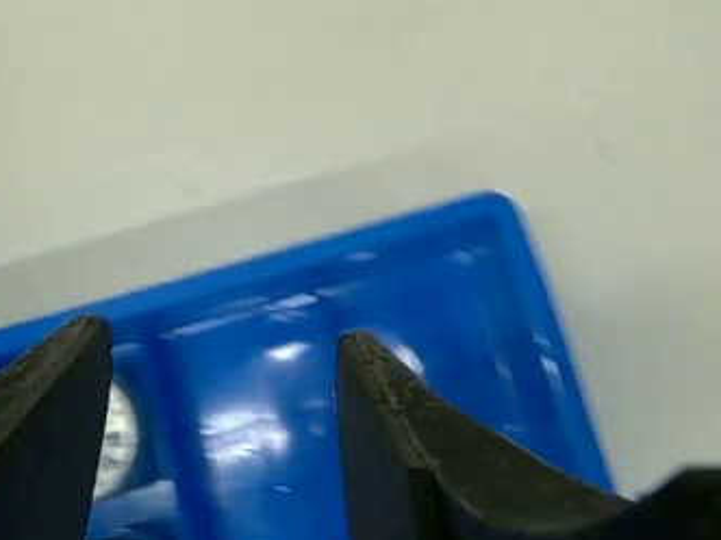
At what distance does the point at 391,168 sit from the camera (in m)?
0.451

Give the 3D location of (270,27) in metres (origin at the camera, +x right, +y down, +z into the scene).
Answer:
(-0.049, -0.133, 0.461)

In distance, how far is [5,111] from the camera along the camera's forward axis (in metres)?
0.451

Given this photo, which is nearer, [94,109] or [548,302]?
[548,302]

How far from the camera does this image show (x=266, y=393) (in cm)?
43.0

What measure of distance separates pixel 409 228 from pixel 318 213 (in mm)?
94

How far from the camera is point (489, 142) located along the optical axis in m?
0.454

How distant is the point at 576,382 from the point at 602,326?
9.1cm

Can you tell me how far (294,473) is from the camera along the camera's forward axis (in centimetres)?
42.4

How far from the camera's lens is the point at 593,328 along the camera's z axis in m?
0.440

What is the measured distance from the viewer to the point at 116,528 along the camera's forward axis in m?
0.363

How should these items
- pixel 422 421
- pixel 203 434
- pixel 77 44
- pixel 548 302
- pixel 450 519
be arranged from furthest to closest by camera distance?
pixel 77 44 → pixel 203 434 → pixel 548 302 → pixel 422 421 → pixel 450 519

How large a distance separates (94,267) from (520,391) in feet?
0.737

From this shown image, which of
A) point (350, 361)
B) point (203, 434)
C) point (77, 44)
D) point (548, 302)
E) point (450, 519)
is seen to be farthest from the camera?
point (77, 44)

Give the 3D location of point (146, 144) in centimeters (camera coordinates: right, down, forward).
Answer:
(-11.5, -6.8, 45.0)

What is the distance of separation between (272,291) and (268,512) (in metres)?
0.111

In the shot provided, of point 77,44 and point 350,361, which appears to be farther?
point 77,44

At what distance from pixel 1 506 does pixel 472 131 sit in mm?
392

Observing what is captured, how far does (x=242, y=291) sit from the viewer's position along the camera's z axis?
380mm

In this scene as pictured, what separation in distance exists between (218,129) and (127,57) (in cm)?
6.7

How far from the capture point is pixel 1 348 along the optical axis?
35.2cm

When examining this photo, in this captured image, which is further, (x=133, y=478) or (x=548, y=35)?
(x=548, y=35)

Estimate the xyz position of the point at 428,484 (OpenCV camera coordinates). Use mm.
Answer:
(6, 20, 81)
